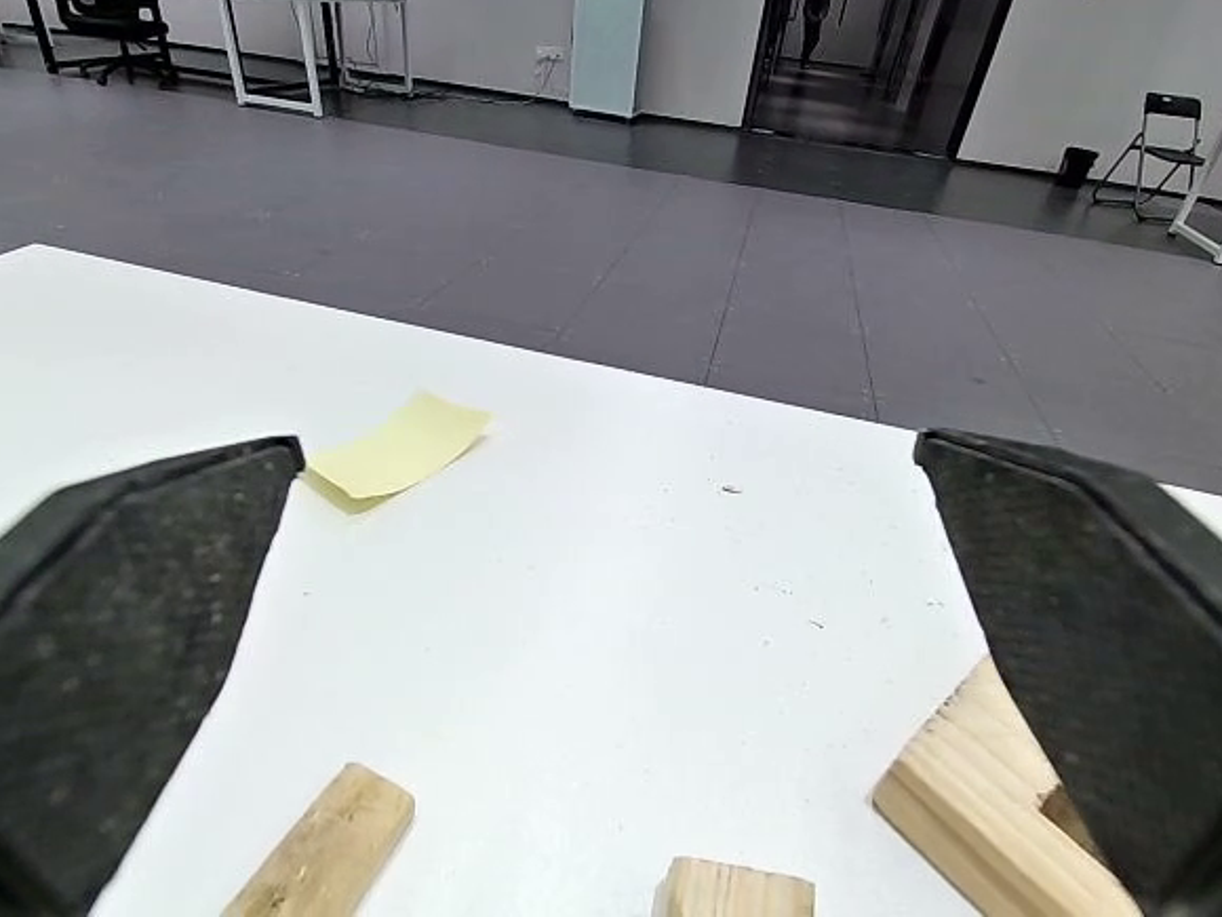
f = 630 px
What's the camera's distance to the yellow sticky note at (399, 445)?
approx. 32.3 cm
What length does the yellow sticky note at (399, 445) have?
approx. 8.4 cm
